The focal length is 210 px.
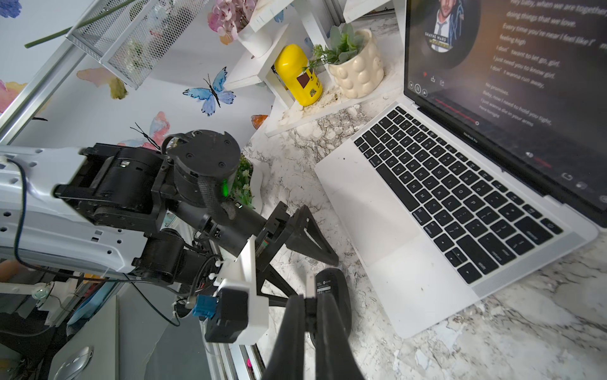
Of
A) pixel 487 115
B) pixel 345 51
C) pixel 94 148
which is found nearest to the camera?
pixel 94 148

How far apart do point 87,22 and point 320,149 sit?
1.505 ft

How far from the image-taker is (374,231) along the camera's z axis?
0.31 meters

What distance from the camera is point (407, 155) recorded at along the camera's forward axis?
339 millimetres

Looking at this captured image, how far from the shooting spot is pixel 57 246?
28.8cm

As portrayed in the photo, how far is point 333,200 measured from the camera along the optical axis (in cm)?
37.9

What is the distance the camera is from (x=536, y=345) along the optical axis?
191mm

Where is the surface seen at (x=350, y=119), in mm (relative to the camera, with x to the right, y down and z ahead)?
(98, -140, 460)

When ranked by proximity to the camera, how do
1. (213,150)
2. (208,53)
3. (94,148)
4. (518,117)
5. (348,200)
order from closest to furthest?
(213,150), (94,148), (518,117), (348,200), (208,53)

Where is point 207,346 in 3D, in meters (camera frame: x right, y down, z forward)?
(-0.176, 0.266, 0.383)

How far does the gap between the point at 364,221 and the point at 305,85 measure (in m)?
0.33

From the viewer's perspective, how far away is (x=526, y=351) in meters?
0.19

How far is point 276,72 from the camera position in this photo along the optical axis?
0.49 metres

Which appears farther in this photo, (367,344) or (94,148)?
(367,344)

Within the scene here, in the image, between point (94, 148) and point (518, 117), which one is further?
point (518, 117)

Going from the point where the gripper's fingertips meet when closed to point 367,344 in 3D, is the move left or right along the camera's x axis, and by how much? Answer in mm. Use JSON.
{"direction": "right", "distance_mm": 76}

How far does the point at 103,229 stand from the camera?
322mm

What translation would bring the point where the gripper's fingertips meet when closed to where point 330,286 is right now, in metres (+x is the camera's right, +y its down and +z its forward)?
(0.034, 0.074, 0.196)

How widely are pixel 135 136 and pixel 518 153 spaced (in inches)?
30.80

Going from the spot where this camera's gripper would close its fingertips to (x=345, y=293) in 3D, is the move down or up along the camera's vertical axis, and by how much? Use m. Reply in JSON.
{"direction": "down", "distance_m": 0.080}

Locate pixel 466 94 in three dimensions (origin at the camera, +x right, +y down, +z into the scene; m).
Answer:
(0.211, -0.114, 0.276)

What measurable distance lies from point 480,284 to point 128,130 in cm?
77.0

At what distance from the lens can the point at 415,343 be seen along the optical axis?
237mm

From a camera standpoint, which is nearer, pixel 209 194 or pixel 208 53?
pixel 209 194

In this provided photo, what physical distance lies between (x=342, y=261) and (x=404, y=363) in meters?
0.13

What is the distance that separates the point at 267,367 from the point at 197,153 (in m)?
0.16

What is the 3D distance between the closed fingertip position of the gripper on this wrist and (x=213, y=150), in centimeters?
14.5
